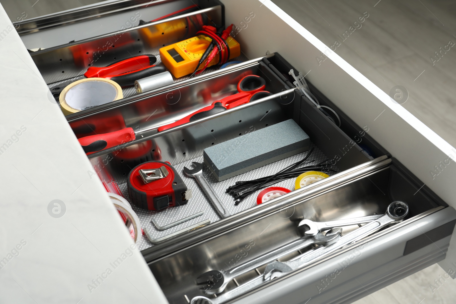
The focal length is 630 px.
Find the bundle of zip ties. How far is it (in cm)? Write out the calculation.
Position in the image: (276, 177)
Endpoints: (227, 192), (328, 160)
Apparent size = sqrt((328 - 227)**2 + (192 - 160)**2) = 106 px
Actual size ~ 15.5 cm
Distance = focal length * actual size / apparent size = 630 * 15.5 / 106 = 92.1 cm
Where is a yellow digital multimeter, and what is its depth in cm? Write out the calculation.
Position in the image: (192, 54)
Endpoints: (161, 61), (239, 44)
Apparent size = sqrt((239 - 161)**2 + (61 - 44)**2) = 80 px
Actual size ~ 13.9 cm
Distance = focal length * actual size / apparent size = 630 * 13.9 / 80 = 109.5 cm
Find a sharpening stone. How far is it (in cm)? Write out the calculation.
Position in the image: (256, 149)
Endpoints: (207, 165), (306, 134)
Apparent size = sqrt((306 - 207)**2 + (165 - 134)**2) = 104 px
Actual size ~ 15.5 cm
Distance = focal length * actual size / apparent size = 630 * 15.5 / 104 = 93.9 cm
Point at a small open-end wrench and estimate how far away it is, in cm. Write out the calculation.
Position in the image: (225, 277)
Endpoints: (196, 283), (341, 230)
Apparent size = sqrt((341 - 196)**2 + (283 - 230)**2) = 154 px
Actual size ~ 20.2 cm
Distance = focal length * actual size / apparent size = 630 * 20.2 / 154 = 82.6 cm
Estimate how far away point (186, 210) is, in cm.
89.2
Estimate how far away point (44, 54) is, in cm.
105.6
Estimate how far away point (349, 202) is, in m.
0.879
